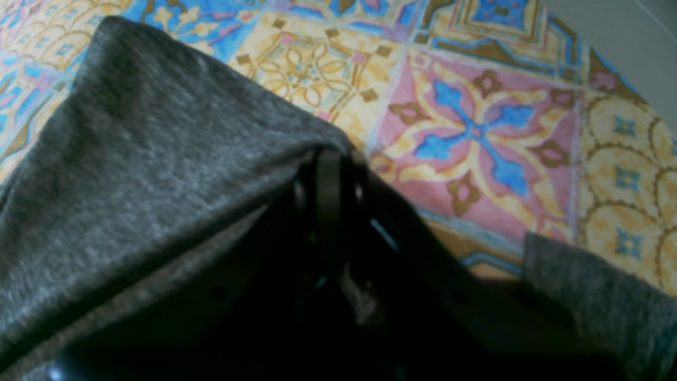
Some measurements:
Is it more than 10 cm from the camera to the point at (x=464, y=18)? (yes/no)
Yes

distance camera the point at (x=188, y=325)
Maybe 5.1 cm.

please estimate depth for the point at (x=209, y=313)
5.4 cm, roughly.

